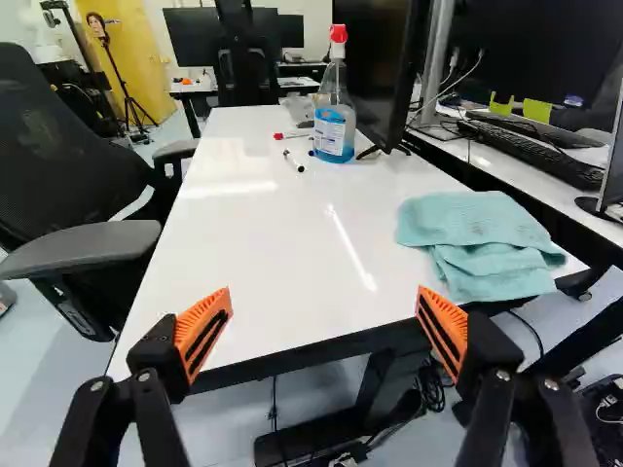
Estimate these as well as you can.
Input: How far back is the spot at pixel <63, 67> relative to the towel at pixel <478, 238>, as seen by the camera?
A) 141.5 centimetres B) 200.5 centimetres
Output: B
Input: Is the gap between the camera and the spot at pixel <446, 402> smaller than 170 centimetres?
A) Yes B) No
Output: A
Input: Depth of the chair at pixel <59, 147> from the viewer?
A) 91.4 centimetres B) 47.7 centimetres
Output: B
Input: I'd like the distance from the camera to the spot at pixel <115, 225>.
A) 38.3 centimetres B) 20.0 centimetres
Output: A
Input: The spot at pixel <319, 139> — depth?
A) 125.9 centimetres B) 58.8 centimetres
Output: B
Input: If you measured from the camera, would the spot at pixel <311, 266> or the spot at pixel <553, 305> be closer?
A) the spot at pixel <311, 266> B) the spot at pixel <553, 305>
Output: A
Input: Depth of the spot at pixel <552, 159> from the viewer?
A) 114.9 centimetres B) 54.2 centimetres
Output: B
